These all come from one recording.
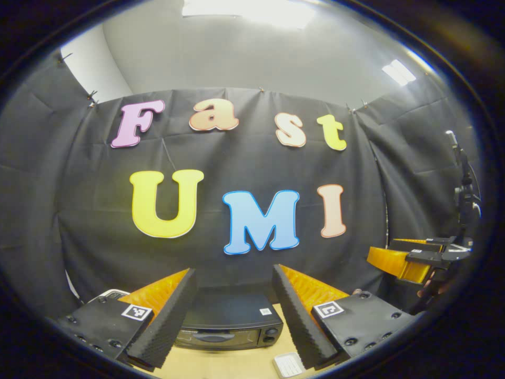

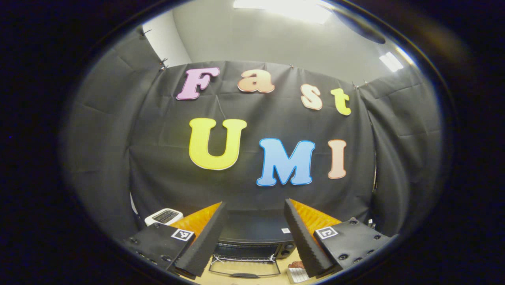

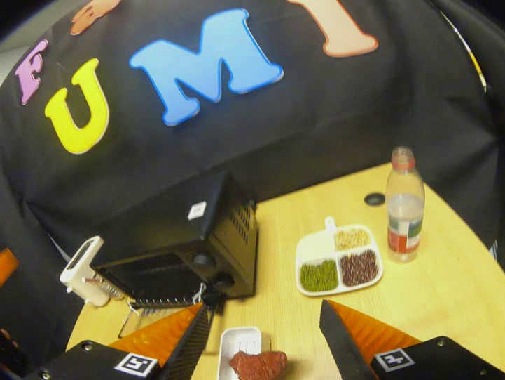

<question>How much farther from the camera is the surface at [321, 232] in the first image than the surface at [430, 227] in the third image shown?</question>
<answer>462 mm</answer>
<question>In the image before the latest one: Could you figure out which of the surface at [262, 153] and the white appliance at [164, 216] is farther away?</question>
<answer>the surface at [262, 153]</answer>
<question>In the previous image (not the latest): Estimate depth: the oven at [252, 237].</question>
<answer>345 mm</answer>
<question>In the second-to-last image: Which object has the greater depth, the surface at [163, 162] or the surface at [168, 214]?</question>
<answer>the surface at [163, 162]</answer>
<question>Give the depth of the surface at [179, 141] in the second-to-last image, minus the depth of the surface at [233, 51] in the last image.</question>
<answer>209 mm</answer>
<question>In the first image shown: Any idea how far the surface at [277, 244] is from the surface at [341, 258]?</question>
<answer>437 mm</answer>
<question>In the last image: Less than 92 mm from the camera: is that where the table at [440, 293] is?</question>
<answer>no</answer>
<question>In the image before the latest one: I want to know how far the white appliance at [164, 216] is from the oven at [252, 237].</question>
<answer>429 mm</answer>
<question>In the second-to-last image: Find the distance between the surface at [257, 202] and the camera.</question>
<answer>646 mm</answer>
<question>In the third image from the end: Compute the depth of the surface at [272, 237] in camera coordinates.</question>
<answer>740 mm</answer>
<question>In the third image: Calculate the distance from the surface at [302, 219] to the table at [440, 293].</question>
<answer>370 mm</answer>
